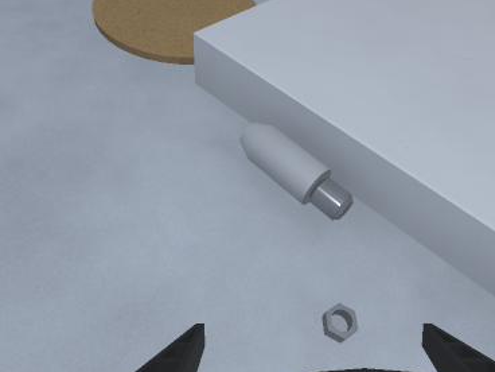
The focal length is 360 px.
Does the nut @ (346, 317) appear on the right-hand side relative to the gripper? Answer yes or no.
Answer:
yes
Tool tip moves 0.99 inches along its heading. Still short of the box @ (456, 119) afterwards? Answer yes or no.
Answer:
yes
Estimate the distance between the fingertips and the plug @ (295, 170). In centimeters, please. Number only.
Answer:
6
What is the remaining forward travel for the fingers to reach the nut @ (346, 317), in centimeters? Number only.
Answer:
1
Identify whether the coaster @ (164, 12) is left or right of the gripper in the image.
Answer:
left
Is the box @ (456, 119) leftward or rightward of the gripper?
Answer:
right
